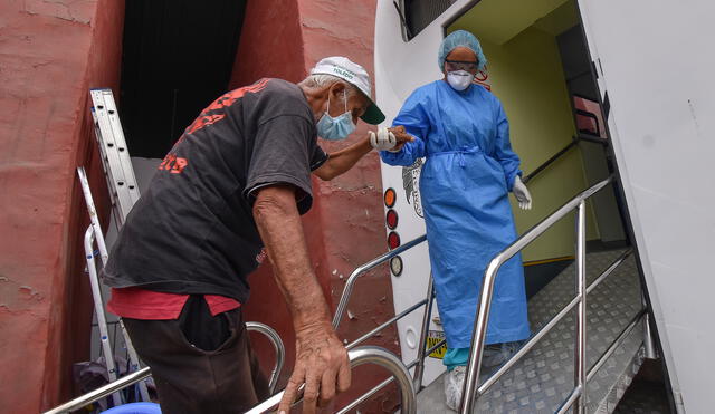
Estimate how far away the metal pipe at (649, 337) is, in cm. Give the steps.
Edge pixels: (645, 313), (654, 359)
Physical span ≈ 17.5 cm
Span in pixels = √((654 - 645)² + (359 - 313)²) = 47 px
Focal length ≈ 430 px
Distance = focal length · physical span / span in pixels = 430 · 17.5 / 47 = 160.1 cm
